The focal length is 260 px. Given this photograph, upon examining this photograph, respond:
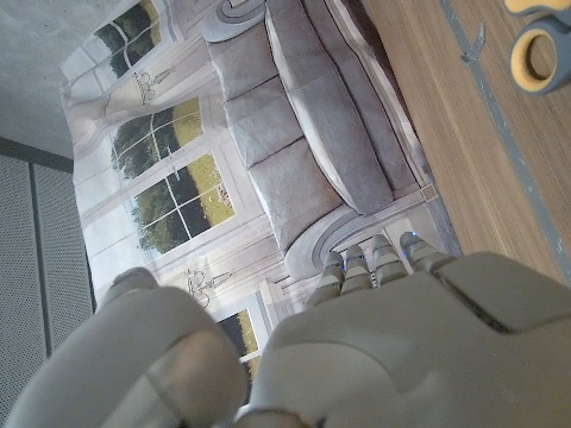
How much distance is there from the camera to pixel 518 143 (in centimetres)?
21.9

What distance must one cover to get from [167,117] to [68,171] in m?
1.179

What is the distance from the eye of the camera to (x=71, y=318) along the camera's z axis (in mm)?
1317

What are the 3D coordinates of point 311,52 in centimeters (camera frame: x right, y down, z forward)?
(6.5, -35.5, 64.3)

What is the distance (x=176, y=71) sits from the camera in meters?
0.787

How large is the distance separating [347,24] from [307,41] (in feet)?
0.330

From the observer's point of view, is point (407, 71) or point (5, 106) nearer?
point (407, 71)

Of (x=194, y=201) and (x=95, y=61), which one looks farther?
(x=95, y=61)

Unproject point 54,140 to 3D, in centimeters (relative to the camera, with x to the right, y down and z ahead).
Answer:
(-115.4, -33.6, 145.6)

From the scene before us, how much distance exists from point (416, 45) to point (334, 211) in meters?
0.295

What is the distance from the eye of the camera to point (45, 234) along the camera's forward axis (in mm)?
1354

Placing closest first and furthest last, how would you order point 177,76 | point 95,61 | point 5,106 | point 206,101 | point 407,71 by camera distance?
point 407,71 → point 206,101 → point 177,76 → point 95,61 → point 5,106

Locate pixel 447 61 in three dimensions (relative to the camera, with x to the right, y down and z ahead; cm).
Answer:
(19.3, -16.6, 30.1)

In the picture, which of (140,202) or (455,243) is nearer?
(455,243)

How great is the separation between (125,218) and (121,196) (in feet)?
0.171

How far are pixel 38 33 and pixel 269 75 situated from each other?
89.5cm

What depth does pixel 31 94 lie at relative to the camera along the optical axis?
3.940ft

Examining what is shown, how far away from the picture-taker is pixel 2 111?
1.245 metres

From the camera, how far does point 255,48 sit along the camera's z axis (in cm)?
70.7

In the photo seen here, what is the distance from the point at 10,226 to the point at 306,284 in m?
1.429

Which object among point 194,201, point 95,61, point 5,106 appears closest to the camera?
point 194,201

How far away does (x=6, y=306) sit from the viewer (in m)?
1.158

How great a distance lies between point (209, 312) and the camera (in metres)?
0.609
